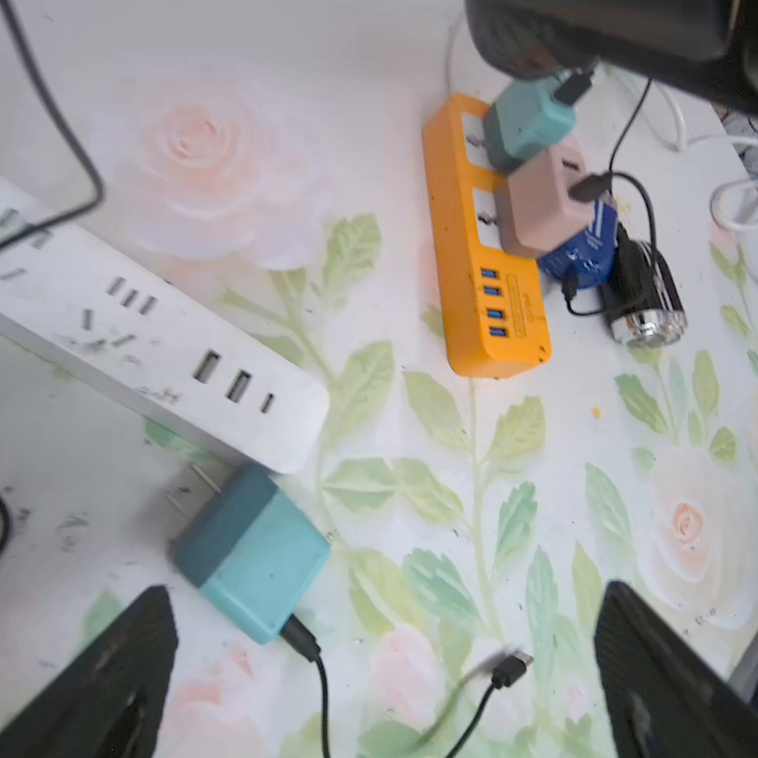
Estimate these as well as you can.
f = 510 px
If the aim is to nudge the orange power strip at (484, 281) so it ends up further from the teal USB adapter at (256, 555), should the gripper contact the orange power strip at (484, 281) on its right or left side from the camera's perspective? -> left
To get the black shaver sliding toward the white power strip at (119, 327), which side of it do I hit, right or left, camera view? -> right
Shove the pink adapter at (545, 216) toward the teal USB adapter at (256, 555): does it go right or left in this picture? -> left
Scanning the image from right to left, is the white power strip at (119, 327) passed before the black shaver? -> no
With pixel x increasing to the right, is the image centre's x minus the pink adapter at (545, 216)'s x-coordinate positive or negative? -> negative
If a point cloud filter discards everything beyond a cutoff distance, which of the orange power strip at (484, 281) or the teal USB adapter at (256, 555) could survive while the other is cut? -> the teal USB adapter
